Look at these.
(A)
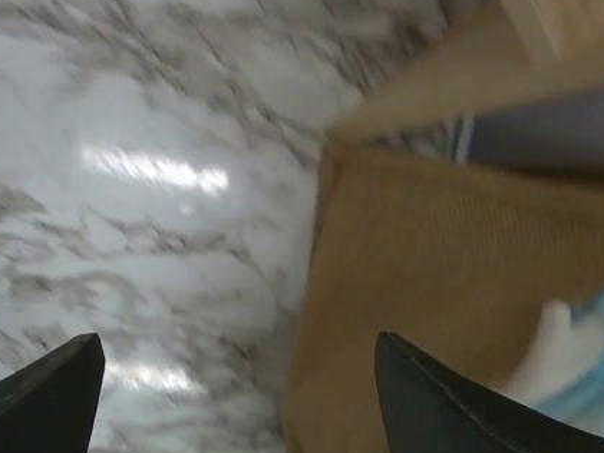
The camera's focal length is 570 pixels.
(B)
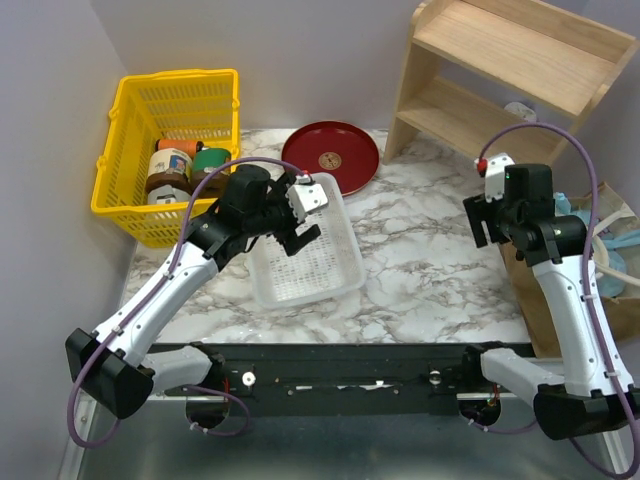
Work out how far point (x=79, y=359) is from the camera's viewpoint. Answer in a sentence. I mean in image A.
The range from the camera to point (x=79, y=359) is 12.4 cm.
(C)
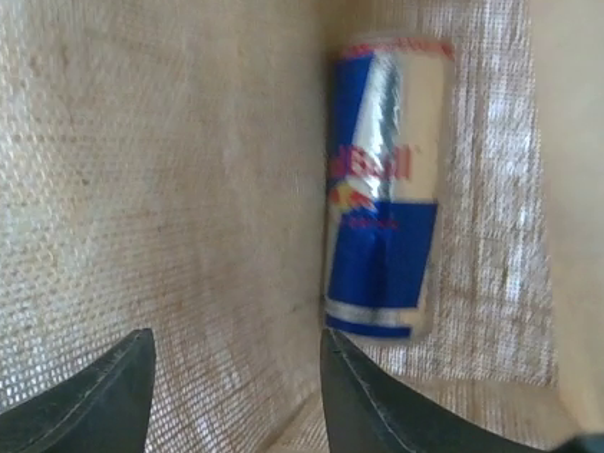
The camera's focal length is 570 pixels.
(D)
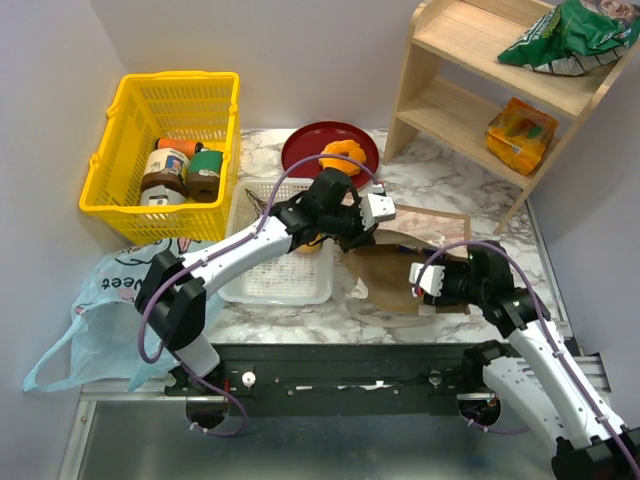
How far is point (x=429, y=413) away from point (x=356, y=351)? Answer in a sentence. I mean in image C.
Point (x=429, y=413) and point (x=356, y=351) sit about 3.6 cm from each other.
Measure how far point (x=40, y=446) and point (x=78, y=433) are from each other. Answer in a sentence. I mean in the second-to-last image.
Point (x=40, y=446) and point (x=78, y=433) are 1.2 cm apart.
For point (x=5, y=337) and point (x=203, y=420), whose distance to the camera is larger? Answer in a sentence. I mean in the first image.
Given point (x=5, y=337) and point (x=203, y=420), the farther one from the lens is point (x=203, y=420).
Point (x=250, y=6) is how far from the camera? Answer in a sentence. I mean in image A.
The image puts point (x=250, y=6) at a depth of 40.8 cm.
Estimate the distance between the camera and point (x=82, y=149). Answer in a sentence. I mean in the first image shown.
The distance between the lens and point (x=82, y=149) is 36.3 cm.
